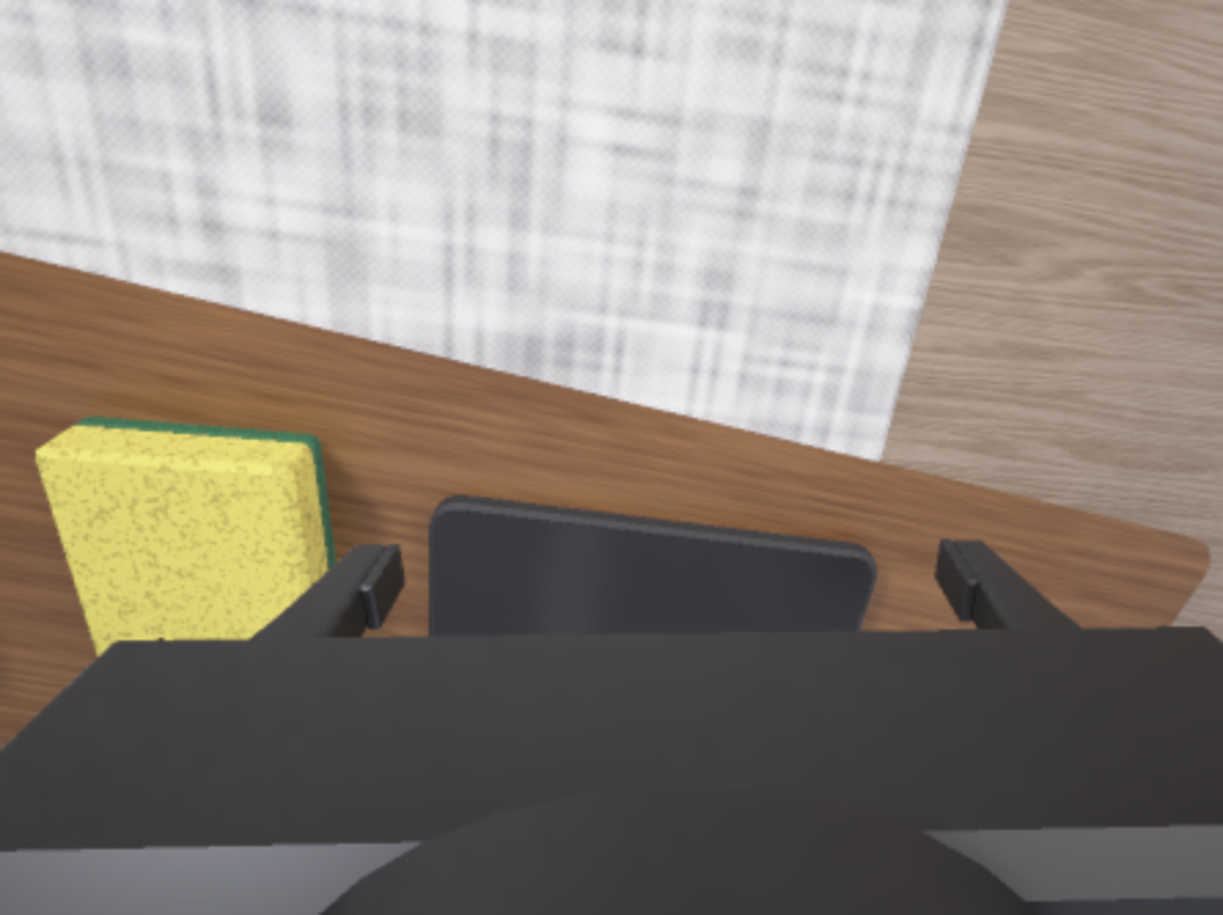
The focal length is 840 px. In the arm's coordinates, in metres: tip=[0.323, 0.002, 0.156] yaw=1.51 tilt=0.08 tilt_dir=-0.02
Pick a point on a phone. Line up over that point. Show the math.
Phone: pixel (630, 575)
Spot straight below the gripper: (670, 372)
Gap right in the picture ≈ -0.013 m
Gap up in the picture ≈ -0.067 m
Picture right, in the arm's axes = (cos(yaw), sin(yaw)) = (cos(1.51), sin(1.51)) = (0.061, 0.998)
Picture up, in the arm's axes = (-sin(yaw), cos(yaw)) = (-0.998, 0.061)
Move = gap right × picture right + gap up × picture up = -0.013 × (0.061, 0.998) + (-0.067) × (-0.998, 0.061) = (0.066, -0.017) m
New position = tip + move = (0.323, 0.002) + (0.066, -0.017) = (0.389, -0.015) m
Length of the move = √(0.066² + (-0.017)²) = 0.068 m
Lined up already (within 0.02 m)? 0.068 ≥ 0.02, so no
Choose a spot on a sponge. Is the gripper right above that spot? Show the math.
Sponge: pixel (188, 526)
Spot straight below the gripper: (670, 372)
Gap right in the picture ≈ -0.137 m
Gap up in the picture ≈ -0.036 m
Picture right, in the arm's axes = (cos(yaw), sin(yaw)) = (cos(1.51), sin(1.51)) = (0.061, 0.998)
Picture up, in the arm's axes = (-sin(yaw), cos(yaw)) = (-0.998, 0.061)
Move = gap right × picture right + gap up × picture up = -0.137 × (0.061, 0.998) + (-0.036) × (-0.998, 0.061) = (0.028, -0.139) m
New position = tip + move = (0.323, 0.002) + (0.028, -0.139) = (0.351, -0.137) m
Length of the move = √(0.028² + (-0.139)²) = 0.142 m
Lined up (within 0.02 m)? 0.142 ≥ 0.02, so no
